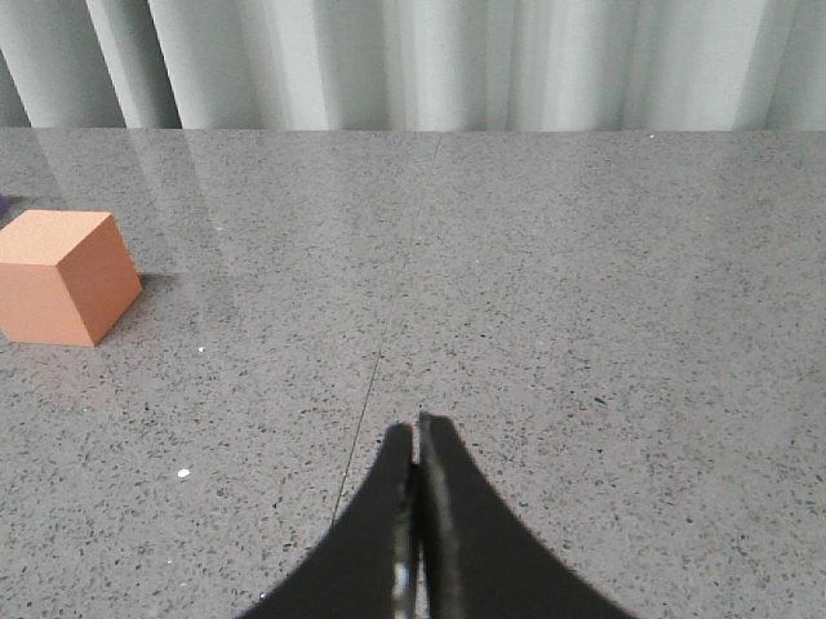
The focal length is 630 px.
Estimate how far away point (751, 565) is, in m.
0.259
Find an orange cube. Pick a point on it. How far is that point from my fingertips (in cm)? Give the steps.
Where the fingertips would meet: at (425, 468), depth ≈ 11.7 cm
Orange cube: at (70, 280), depth ≈ 37.0 cm
Forward = object depth - fingertip depth = 37.0 - 11.7 = 25.3 cm
Right of the fingertips ≈ -19.8 cm
Down from the fingertips ≈ -4.0 cm
Straight-line distance = √(forward² + right² + down²) = √(25.3² + (-19.8)² + (-4.0)²) = 32.4 cm
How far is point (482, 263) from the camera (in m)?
0.446
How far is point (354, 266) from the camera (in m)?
0.451
